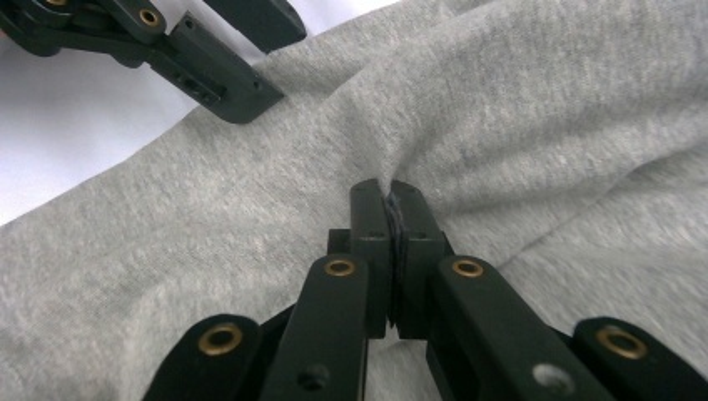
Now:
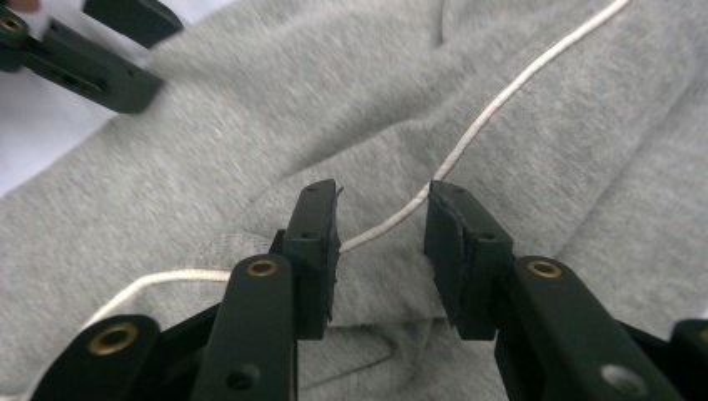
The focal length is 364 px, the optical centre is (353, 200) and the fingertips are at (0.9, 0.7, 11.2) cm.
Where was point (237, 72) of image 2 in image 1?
[357, 93]
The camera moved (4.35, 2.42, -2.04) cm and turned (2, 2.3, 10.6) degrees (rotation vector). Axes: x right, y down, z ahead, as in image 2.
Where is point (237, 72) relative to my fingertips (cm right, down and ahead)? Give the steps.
In image 1: (357, 93)
Lens distortion: small
Corrected for the turn = (357, 93) rotated by (-2, -2.3, -10.6) degrees = (324, 109)
Shift in x = 324 − 237 = 87 px
Pixels from centre = 324 − 353 = -29 px
Depth = (focal length × move right − pixels from centre × move ahead) ÷ shift = (364 × 4.35 − (-29) × (-2.04)) ÷ 87 = (1583.4 − 59.16) ÷ 87 = 1524.24 ÷ 87 = 17.5 cm
Right of the camera = (x − centre x) × depth ÷ focal length = (237 − 353) × 17.5 ÷ 364 = -5.6 cm
Down from the camera = (y − centre y) × depth ÷ focal length = (72 − 200) × 17.5 ÷ 364 = -6.2 cm
Offset = (right, down, depth) − fingertips = (-5.6, -6.2, 17.5) − (0.9, 0.7, 11.2) = (-6.5, -6.9, 6.3) cm
Between the fingers? no
